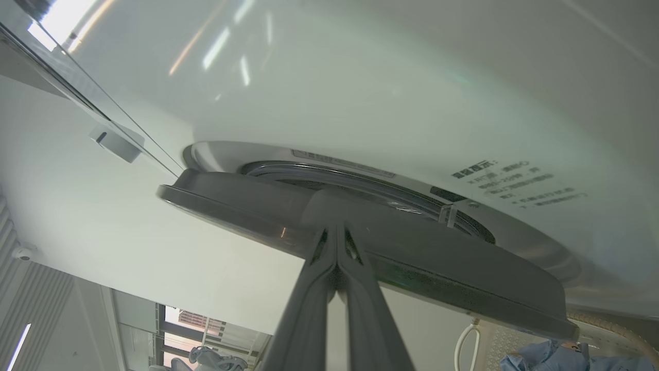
<question>Please estimate how far the point at (x=604, y=320) lies from the point at (x=609, y=320). Measure in mm.</question>
<answer>5 mm.</answer>
<question>Let me know the depth of the point at (x=609, y=320).
[A] 312 mm [B] 447 mm [C] 218 mm [D] 152 mm</question>
<answer>A</answer>
<question>Tell me how far into the scene the point at (x=604, y=320) sits, measured from the camera.
[A] 942 mm [B] 545 mm [C] 1628 mm [D] 316 mm</question>
<answer>D</answer>
